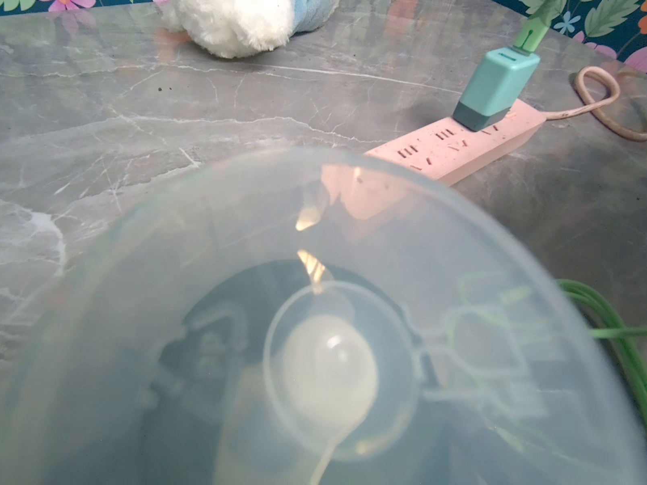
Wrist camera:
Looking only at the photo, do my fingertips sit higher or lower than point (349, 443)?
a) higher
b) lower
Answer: a
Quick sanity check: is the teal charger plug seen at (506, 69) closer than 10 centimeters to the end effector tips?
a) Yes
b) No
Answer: b
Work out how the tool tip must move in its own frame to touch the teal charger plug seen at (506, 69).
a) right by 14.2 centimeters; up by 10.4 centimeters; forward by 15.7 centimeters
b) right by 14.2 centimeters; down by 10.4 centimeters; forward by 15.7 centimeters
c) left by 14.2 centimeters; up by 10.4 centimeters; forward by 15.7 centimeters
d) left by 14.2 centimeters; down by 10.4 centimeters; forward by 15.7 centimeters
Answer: a
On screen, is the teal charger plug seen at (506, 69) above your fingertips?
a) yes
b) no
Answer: a
